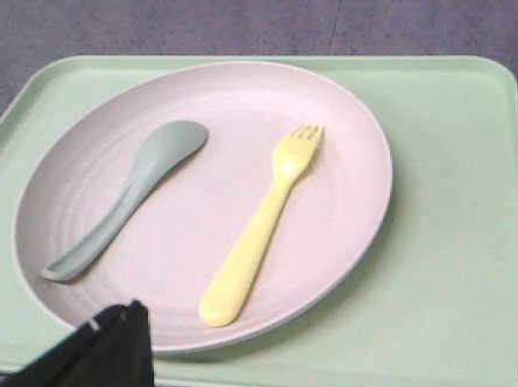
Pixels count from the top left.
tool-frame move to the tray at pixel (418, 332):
right: 4.6 cm, down: 10.8 cm, forward: 15.8 cm
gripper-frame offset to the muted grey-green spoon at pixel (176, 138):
left: 10.5 cm, down: 3.9 cm, forward: 28.2 cm
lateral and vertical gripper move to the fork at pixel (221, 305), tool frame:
left: 5.9 cm, down: 10.2 cm
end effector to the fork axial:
17.3 cm
